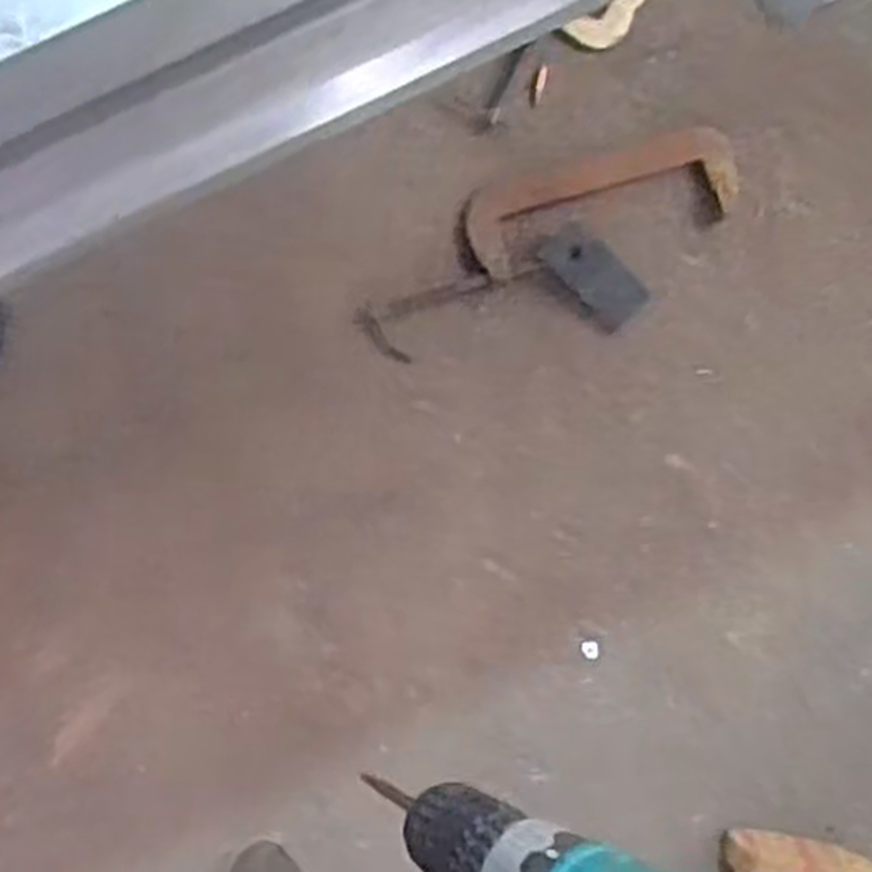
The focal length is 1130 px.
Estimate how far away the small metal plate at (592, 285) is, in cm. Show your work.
Endpoints: (547, 235), (630, 320)
Actual size: about 13.8 cm
Size in pixels = sqrt((630 - 547)^2 + (320 - 235)^2) = 119 px
Depth = focal length * actual size / size in pixels = 1130 * 13.8 / 119 = 131.0 cm
